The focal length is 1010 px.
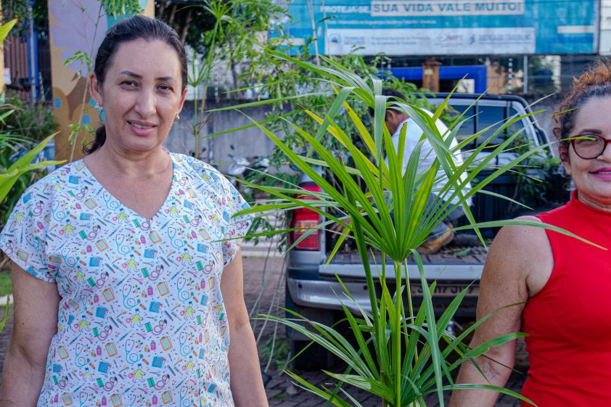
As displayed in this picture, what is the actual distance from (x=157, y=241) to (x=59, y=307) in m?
0.27

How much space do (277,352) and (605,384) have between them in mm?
5574

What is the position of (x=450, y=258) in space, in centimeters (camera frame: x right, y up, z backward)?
(93, -36, -652)

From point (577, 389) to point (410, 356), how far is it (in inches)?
16.2

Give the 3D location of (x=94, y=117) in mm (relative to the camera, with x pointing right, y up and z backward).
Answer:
(-1859, 751, -9030)

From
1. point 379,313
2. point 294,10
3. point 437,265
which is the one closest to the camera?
point 379,313

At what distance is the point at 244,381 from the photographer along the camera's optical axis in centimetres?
249

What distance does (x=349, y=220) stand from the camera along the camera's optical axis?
6.93ft

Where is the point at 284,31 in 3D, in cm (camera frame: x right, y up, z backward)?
(-14, 114, -682)

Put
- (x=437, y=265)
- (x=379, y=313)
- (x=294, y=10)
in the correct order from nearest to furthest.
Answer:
(x=379, y=313) → (x=437, y=265) → (x=294, y=10)

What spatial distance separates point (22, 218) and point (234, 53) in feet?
14.7

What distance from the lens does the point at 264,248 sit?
46.7ft

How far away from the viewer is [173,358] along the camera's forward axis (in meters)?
2.22

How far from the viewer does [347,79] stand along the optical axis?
2.08 m

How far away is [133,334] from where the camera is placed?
2189 millimetres

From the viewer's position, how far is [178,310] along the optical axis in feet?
7.34

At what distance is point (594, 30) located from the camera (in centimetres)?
2414

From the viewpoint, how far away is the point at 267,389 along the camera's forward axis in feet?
23.1

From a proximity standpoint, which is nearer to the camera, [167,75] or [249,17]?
[167,75]

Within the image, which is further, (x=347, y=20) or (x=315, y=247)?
(x=347, y=20)

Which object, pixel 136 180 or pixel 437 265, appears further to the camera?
pixel 437 265

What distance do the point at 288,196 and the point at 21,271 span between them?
1.99 ft

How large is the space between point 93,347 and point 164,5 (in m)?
23.0
